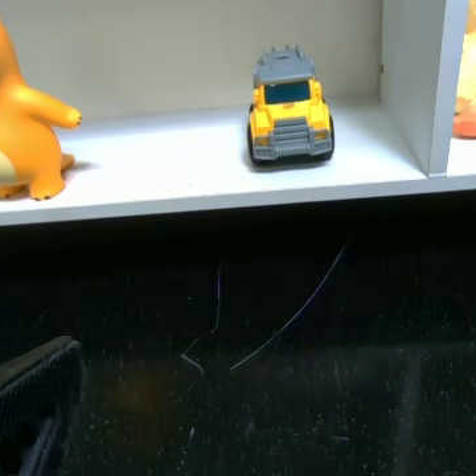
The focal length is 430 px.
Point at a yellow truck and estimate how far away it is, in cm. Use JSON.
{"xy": [291, 123], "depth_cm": 29.7}
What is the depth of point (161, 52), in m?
0.437
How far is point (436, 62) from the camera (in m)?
0.259
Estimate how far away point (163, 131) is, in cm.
42.4
